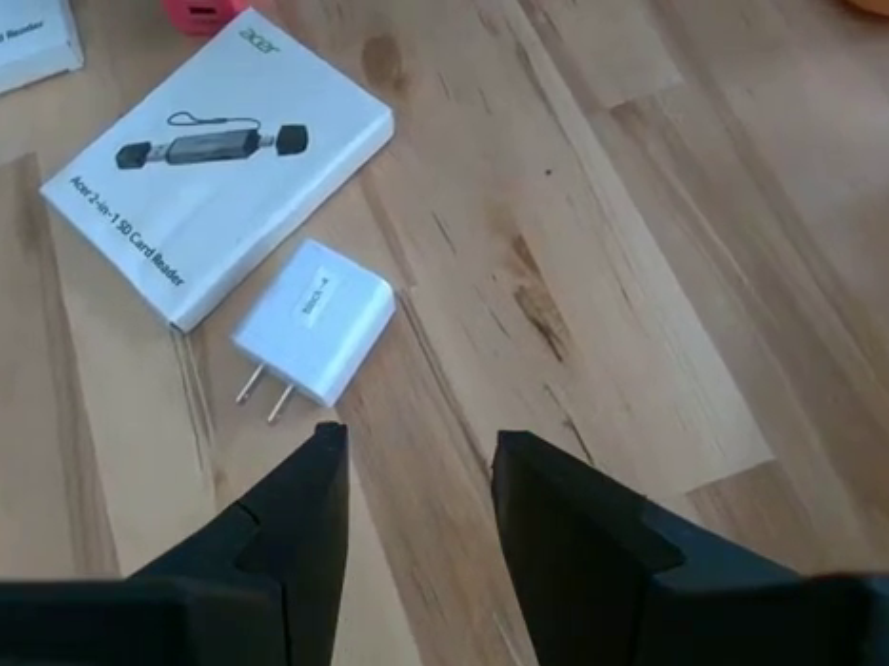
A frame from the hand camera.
the white charger plug seen at (313, 322) left or right of hand: left
